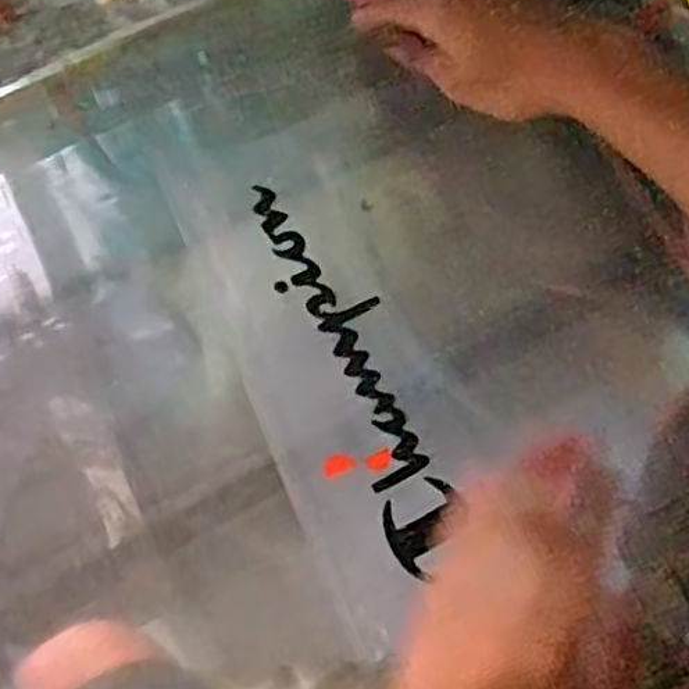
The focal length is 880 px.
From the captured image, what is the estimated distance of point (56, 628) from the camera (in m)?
0.500

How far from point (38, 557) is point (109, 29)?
0.337m

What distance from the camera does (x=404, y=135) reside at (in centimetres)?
55.7

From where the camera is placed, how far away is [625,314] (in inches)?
20.46

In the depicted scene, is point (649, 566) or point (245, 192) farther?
point (245, 192)

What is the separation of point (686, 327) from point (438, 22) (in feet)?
0.750

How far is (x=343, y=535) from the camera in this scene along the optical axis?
19.19 inches

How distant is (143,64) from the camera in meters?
0.588

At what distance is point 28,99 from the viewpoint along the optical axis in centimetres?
58.5

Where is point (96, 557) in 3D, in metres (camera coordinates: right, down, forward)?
(-0.137, 0.120, 0.510)

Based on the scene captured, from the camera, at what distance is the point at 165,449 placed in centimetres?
52.2

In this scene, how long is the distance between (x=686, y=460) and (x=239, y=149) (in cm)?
33.3

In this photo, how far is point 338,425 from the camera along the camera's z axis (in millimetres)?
509

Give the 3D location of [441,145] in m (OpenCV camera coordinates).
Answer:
(0.062, -0.126, 0.554)

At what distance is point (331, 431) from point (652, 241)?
0.743 feet

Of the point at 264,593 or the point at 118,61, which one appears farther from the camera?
the point at 118,61

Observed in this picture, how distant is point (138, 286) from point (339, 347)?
0.128 meters

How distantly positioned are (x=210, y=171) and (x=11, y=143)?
0.417 ft

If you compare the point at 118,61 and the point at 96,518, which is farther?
the point at 118,61

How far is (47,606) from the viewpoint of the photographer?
19.89 inches

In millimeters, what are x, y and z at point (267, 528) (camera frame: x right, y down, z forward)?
(-43, 106, 511)
